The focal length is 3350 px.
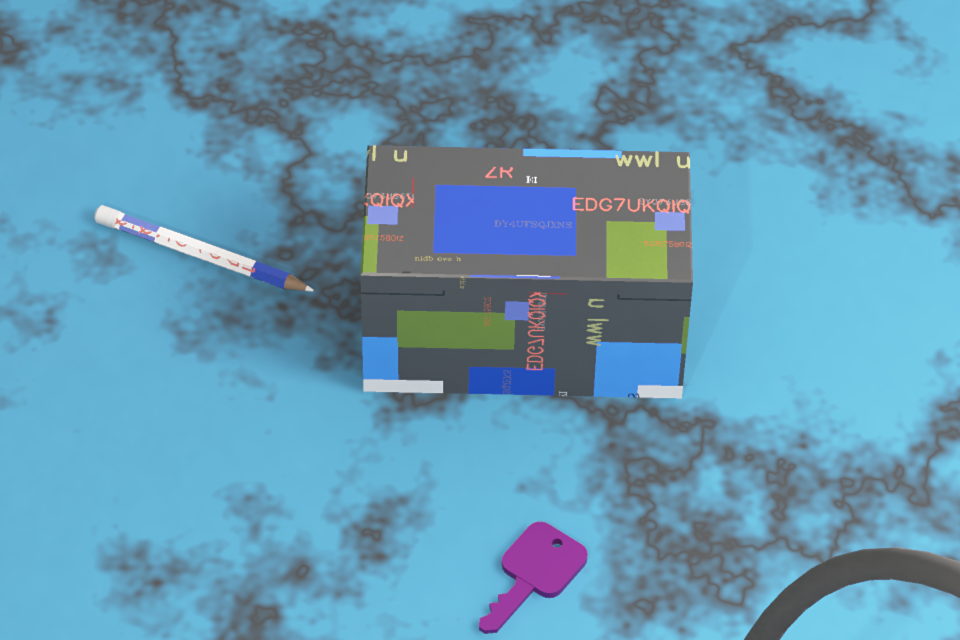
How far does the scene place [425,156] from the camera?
1236mm

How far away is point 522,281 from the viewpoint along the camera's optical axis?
1.203 m

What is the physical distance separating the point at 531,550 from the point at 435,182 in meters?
0.139

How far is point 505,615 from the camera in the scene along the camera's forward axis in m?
1.193

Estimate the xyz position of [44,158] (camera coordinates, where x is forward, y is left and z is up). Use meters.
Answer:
(1.327, 0.173, 0.064)

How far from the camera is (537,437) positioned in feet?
4.086

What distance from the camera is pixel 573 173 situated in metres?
1.231

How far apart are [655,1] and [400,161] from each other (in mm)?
195

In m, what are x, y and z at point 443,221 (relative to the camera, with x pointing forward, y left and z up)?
(1.217, 0.013, 0.036)

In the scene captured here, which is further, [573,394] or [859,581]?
[573,394]

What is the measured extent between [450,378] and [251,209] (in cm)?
12.0

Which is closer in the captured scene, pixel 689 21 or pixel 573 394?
pixel 573 394

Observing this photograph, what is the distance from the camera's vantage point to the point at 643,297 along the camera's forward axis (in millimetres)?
1209

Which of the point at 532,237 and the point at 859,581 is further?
the point at 532,237

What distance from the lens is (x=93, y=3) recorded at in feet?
4.523

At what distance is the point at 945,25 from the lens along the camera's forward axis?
1.376m

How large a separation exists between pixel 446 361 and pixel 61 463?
0.482ft
